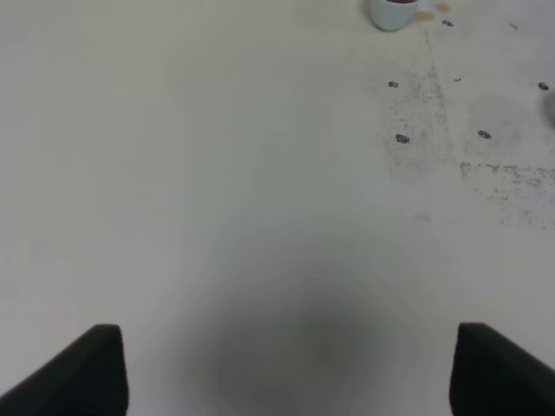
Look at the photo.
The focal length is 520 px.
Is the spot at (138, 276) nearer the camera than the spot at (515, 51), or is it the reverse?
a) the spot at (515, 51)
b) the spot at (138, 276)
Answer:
b)
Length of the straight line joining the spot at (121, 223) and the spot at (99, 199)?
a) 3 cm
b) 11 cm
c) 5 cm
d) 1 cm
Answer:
a)
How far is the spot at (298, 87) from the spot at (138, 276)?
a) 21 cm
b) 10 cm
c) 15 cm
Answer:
a)
